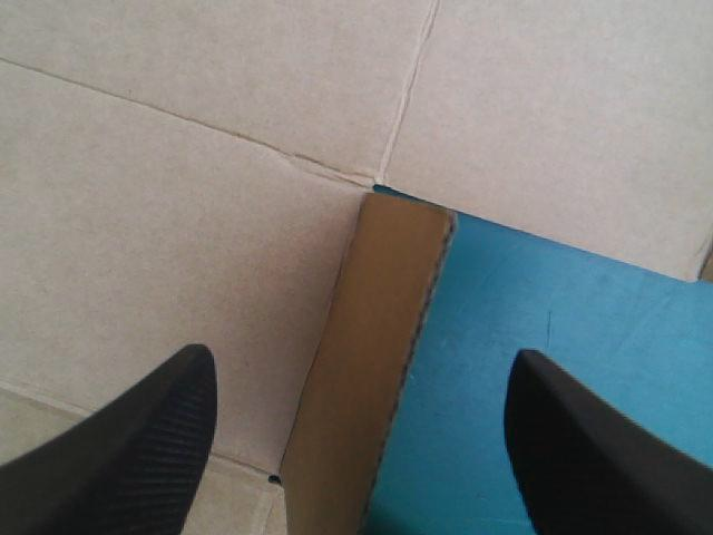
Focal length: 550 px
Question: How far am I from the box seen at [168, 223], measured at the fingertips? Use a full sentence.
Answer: From the fingertips, the distance to the box seen at [168, 223] comes to 9.2 centimeters.

